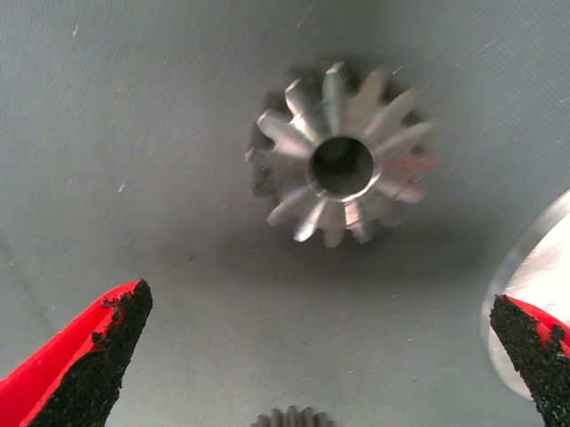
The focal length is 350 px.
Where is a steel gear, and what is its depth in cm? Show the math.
Location: (325, 180)
Endpoints: (261, 194), (406, 124)
Size in the image = √((406 - 261)² + (194 - 124)²) = 161 px
Real size ≈ 3.5 cm
Distance = focal length × real size / size in the image = 350 × 3.5 / 161 = 7.6 cm
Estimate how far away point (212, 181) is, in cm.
10.2
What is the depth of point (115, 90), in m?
0.089
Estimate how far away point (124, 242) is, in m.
0.112
